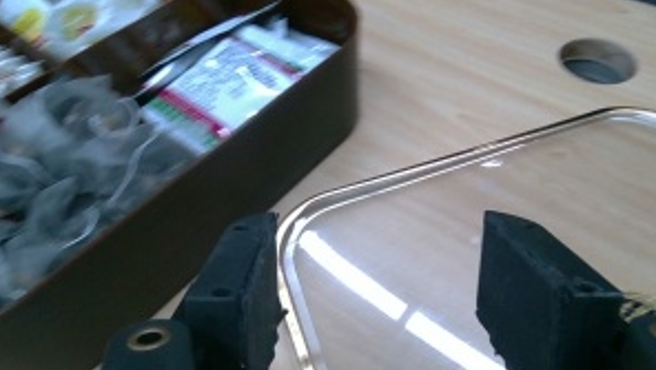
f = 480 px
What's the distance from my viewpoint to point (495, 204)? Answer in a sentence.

Point (495, 204) sits 0.253 m from the camera.

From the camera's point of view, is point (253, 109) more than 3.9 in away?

yes

